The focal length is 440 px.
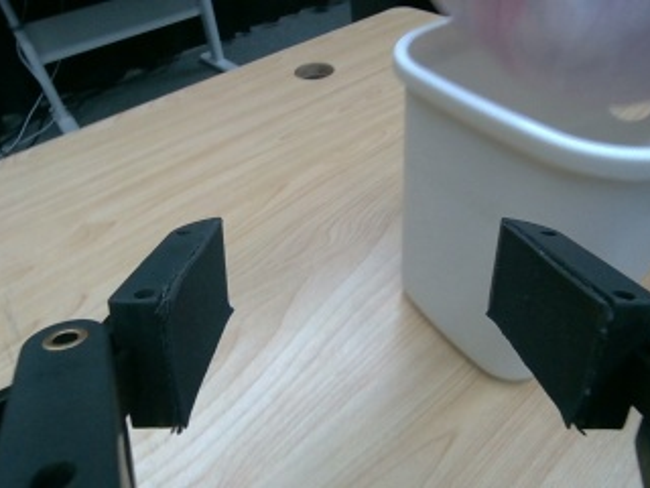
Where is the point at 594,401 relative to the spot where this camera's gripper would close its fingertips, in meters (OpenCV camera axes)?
(0.037, 0.020, -0.038)

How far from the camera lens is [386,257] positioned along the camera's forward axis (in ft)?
1.032

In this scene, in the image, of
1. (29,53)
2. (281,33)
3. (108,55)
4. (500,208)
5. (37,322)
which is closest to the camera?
(500,208)

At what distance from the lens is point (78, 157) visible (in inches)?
17.24

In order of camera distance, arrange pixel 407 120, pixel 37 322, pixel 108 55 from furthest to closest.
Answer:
pixel 108 55 > pixel 37 322 > pixel 407 120

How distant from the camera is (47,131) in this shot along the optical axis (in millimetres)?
1809

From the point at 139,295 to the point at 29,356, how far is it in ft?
0.055

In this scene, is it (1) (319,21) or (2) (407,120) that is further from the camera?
(1) (319,21)

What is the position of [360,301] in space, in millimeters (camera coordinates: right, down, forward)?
(23, 38, 288)

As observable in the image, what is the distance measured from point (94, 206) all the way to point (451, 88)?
0.330 metres

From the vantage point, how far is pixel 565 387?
0.263 feet

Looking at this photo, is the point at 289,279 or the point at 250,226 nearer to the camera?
the point at 289,279

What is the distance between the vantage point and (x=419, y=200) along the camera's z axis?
0.219 meters

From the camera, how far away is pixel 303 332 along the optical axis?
0.275 m

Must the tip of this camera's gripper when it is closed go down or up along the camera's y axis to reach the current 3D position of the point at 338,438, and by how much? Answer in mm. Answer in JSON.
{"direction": "down", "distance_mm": 93}

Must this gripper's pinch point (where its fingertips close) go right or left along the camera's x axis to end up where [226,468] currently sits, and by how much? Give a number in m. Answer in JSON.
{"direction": "left", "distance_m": 0.059}

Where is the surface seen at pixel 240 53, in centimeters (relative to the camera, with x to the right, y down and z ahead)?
(-42.5, -95.8, 221.8)

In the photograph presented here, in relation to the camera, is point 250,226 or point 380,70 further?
point 380,70

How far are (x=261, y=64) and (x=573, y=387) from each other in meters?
0.569

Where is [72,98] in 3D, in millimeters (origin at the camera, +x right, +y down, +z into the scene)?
(-1162, -668, 2014)

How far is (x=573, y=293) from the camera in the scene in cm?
7.8

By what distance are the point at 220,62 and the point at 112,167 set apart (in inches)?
74.48

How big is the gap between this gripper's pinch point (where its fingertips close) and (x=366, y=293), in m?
0.182

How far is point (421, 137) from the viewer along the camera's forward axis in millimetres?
192

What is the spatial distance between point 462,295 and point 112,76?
7.655 ft

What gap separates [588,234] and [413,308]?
0.141 metres

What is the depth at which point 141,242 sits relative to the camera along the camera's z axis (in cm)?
34.2
